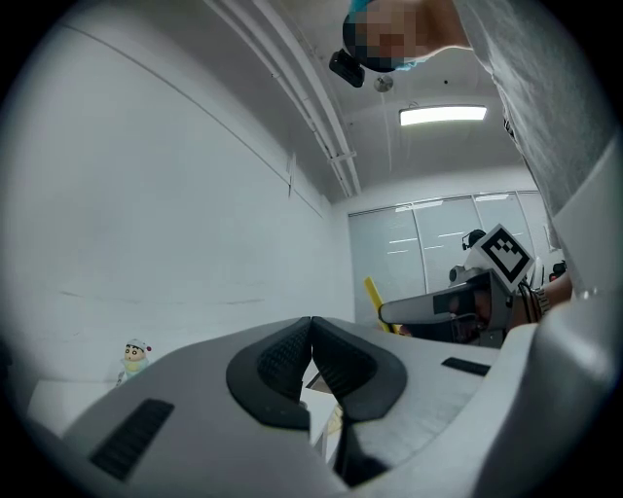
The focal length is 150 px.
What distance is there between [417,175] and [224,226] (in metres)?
2.764

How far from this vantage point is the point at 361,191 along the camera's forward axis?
234.3cm

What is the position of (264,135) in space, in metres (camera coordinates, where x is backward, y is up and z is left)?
(-1.038, 0.948, 0.385)

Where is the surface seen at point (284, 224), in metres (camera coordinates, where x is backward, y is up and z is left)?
(-1.199, 0.193, 0.209)

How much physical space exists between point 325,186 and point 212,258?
2.041m

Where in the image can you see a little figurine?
(134, 358)

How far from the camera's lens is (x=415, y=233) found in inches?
72.06

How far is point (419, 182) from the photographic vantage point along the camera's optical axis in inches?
75.96

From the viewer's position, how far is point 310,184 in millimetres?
1729

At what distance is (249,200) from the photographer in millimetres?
889

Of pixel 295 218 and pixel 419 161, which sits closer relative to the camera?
pixel 295 218

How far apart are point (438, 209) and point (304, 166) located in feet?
6.594

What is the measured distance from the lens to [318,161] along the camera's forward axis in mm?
2154

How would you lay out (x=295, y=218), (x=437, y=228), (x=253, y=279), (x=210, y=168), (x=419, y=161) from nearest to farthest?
1. (x=210, y=168)
2. (x=253, y=279)
3. (x=295, y=218)
4. (x=437, y=228)
5. (x=419, y=161)

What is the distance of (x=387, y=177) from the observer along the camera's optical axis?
86.19 inches

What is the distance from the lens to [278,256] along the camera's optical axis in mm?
1082

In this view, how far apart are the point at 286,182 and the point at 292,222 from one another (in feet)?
1.256

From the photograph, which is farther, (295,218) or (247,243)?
(295,218)
